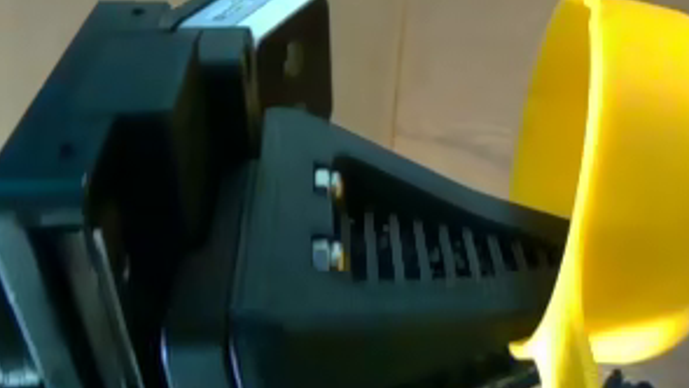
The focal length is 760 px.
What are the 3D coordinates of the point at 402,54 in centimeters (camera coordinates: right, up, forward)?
(6.5, 14.9, 81.2)

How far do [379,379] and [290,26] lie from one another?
0.312 feet

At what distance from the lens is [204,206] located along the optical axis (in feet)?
0.428

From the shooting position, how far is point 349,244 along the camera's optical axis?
5.44 inches

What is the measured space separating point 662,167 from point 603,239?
0.045ft

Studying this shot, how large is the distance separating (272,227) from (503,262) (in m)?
0.046

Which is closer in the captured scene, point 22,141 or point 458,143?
point 22,141

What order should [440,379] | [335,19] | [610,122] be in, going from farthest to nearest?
[335,19] → [440,379] → [610,122]

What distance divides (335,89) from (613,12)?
0.698m

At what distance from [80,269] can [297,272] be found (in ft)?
0.103

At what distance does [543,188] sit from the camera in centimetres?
17.0

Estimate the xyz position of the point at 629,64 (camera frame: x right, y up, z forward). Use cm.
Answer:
(4.1, 1.9, 10.6)

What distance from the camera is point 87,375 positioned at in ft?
0.373

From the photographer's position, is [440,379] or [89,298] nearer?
[89,298]

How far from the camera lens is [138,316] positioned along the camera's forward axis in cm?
11.6

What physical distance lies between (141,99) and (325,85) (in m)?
0.099

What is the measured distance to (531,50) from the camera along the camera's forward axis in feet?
1.687

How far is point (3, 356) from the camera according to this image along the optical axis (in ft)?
0.394

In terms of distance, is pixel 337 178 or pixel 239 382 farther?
pixel 337 178

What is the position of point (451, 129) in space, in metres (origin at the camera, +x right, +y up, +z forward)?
(0.095, 0.056, 0.655)

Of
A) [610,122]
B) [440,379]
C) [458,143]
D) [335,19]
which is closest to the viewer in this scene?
[610,122]

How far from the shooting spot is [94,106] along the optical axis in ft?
0.371

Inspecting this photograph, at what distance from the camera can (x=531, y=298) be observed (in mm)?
128
